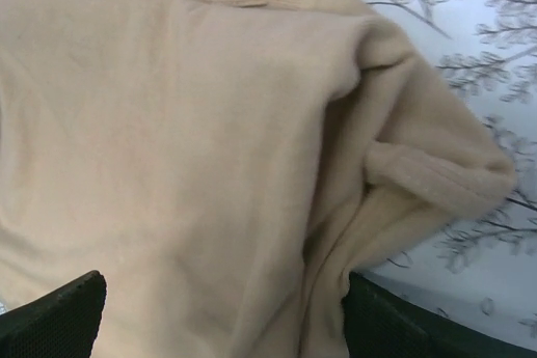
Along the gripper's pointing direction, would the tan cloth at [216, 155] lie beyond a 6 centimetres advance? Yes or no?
No.
